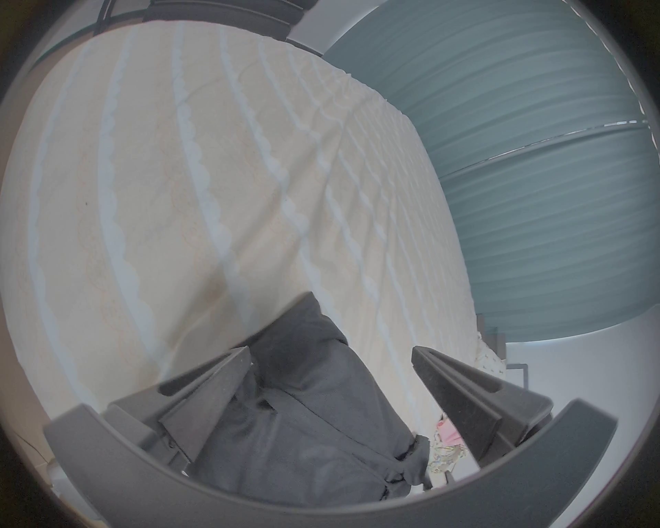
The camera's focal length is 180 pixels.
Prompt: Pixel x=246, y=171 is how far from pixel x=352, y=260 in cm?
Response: 15.8 cm.

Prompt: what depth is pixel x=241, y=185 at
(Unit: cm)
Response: 14.7 cm.

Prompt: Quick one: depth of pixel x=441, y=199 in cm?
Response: 82.3 cm.

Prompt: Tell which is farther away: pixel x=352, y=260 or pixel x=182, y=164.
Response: Pixel x=352, y=260.

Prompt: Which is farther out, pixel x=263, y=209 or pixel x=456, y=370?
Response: Pixel x=263, y=209.

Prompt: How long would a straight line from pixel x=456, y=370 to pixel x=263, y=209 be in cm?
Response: 18.0 cm.

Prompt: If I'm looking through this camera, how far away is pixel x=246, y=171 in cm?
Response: 15.2 cm.

